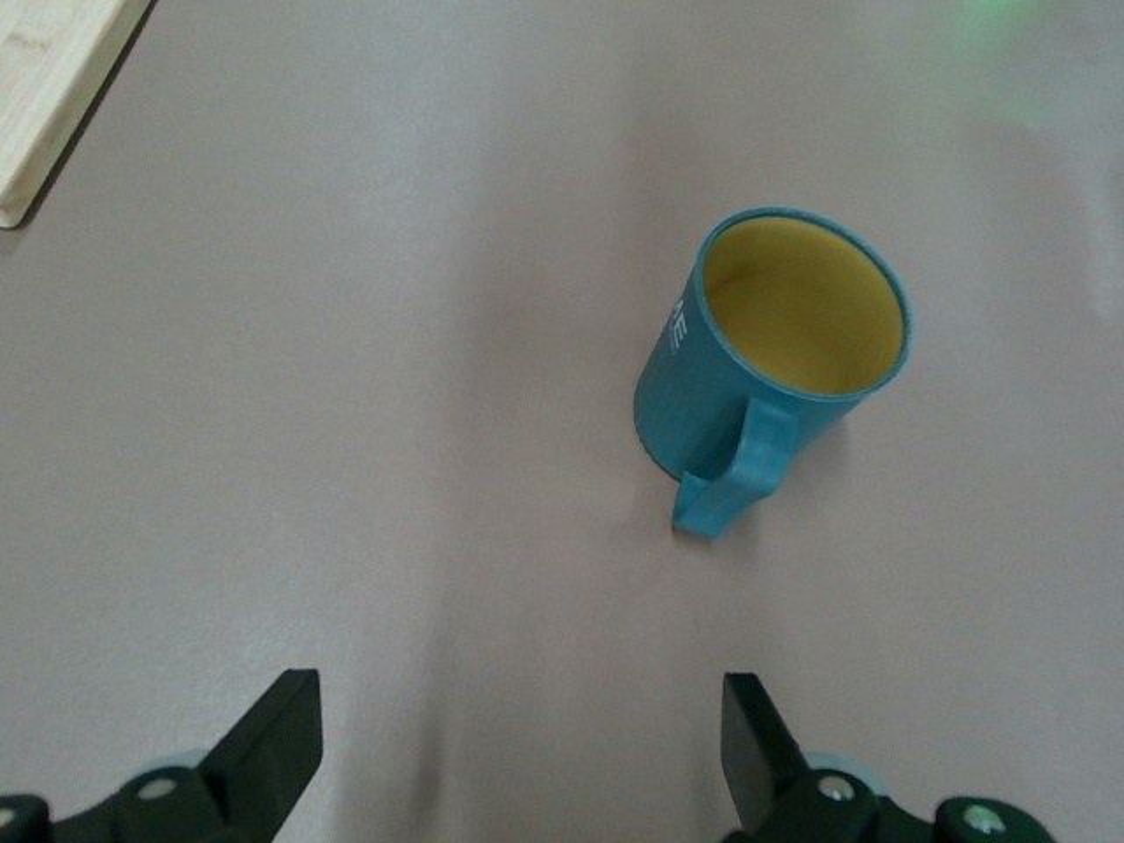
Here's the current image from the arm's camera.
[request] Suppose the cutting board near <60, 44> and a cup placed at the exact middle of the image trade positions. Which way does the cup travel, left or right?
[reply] left
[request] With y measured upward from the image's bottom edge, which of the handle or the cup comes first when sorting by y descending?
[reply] the cup
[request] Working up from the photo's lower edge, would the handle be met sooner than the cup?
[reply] yes
